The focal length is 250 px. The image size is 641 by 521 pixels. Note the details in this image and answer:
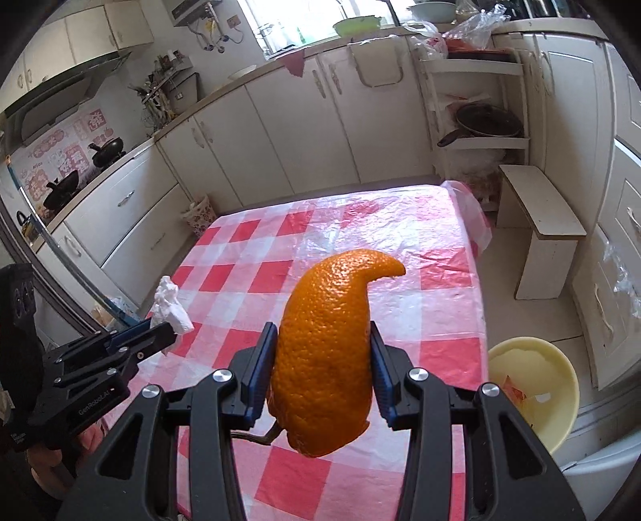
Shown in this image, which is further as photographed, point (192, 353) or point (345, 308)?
point (192, 353)

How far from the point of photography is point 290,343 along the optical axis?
0.100m

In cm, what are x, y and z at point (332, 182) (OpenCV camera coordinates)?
(6.0, -43.5, 119.4)

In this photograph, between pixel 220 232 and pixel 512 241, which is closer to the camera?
pixel 220 232

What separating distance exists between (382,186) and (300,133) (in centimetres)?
46.7

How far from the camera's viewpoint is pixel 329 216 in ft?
1.260

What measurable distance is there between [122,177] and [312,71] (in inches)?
43.79

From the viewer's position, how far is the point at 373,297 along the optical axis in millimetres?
253

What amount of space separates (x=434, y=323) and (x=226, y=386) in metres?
0.192

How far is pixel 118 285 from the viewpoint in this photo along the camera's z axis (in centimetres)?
94.9

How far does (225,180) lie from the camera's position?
4.267 feet

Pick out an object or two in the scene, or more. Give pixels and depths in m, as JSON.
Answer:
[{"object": "peel", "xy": [325, 352], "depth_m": 0.094}]

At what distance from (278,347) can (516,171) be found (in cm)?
88.4

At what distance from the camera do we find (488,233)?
474 mm

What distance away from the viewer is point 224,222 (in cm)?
50.5

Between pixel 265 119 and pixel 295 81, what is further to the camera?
pixel 265 119

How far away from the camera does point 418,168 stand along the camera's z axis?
3.319 ft

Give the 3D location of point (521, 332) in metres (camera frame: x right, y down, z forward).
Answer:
(0.553, 0.175, 0.491)
